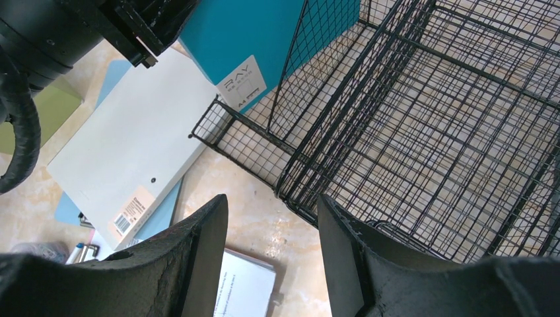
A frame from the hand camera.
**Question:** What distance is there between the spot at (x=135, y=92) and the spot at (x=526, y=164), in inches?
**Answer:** Roughly 24.1 in.

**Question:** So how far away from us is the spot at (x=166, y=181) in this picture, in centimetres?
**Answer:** Roughly 42.5 cm from the viewpoint.

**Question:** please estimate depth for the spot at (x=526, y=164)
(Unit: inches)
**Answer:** The spot at (x=526, y=164) sits about 14.4 in away.

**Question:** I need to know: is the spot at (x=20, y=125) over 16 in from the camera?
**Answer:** Nope.

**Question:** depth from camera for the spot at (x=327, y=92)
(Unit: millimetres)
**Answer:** Maybe 444 mm.

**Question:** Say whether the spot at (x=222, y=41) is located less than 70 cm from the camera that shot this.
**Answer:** Yep.

